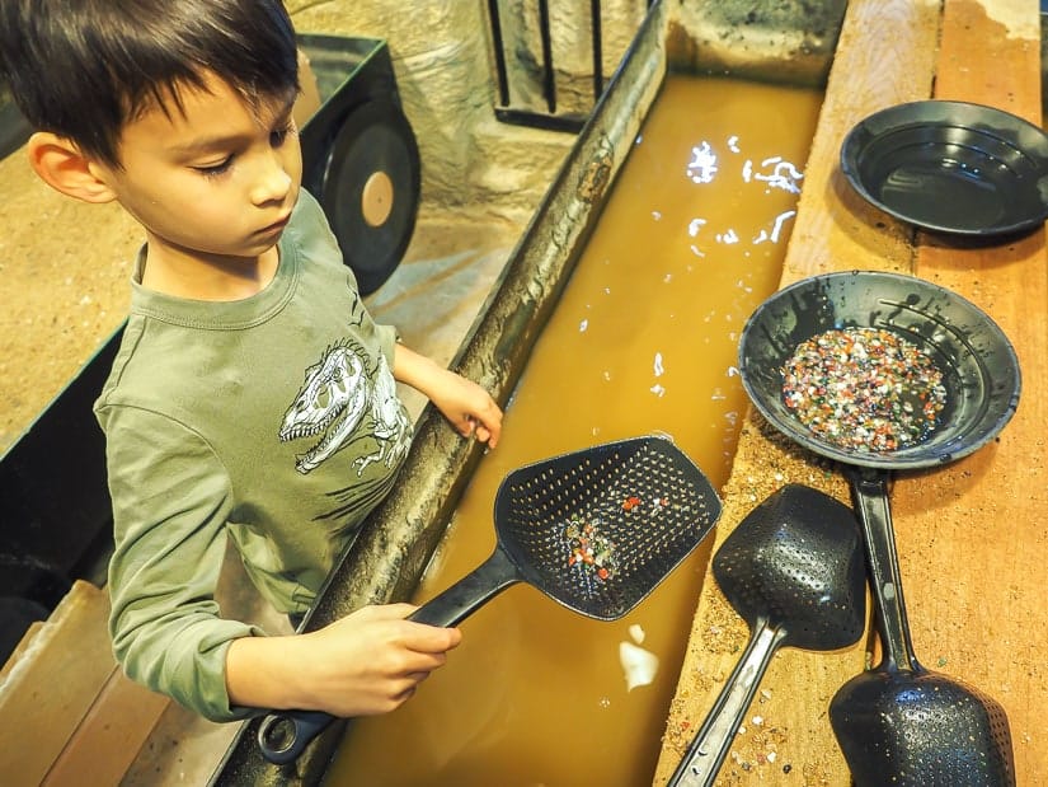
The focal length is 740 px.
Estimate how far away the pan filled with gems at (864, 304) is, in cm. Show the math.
Edge pixels: (738, 371), (1021, 371)
Physical size ≈ 37.4 cm
Apparent size = 1021 - 738 = 283 px
Distance = focal length * physical size / apparent size = 740 * 37.4 / 283 = 97.8 cm
